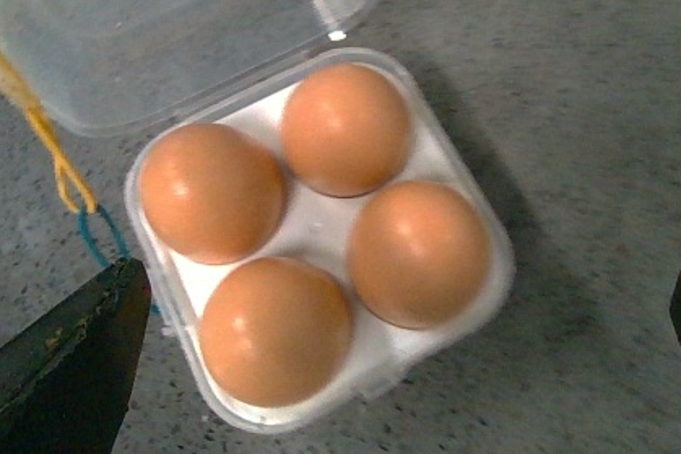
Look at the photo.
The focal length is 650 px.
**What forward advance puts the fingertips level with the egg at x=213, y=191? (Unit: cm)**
7.2 cm

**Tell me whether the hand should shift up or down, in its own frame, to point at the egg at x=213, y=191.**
down

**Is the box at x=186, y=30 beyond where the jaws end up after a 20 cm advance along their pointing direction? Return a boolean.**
false

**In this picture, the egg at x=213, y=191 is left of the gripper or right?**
left

